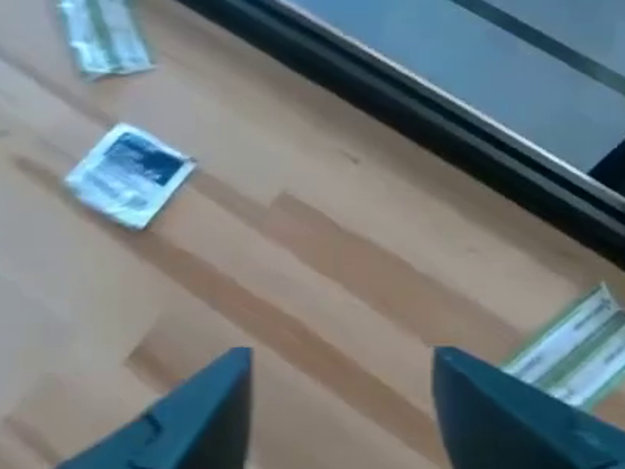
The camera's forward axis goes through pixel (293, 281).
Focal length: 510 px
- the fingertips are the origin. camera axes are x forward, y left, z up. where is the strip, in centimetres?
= (13.9, -12.6, -1.1)
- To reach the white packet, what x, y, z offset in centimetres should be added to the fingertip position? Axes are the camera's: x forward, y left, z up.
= (14.7, 9.7, 7.3)
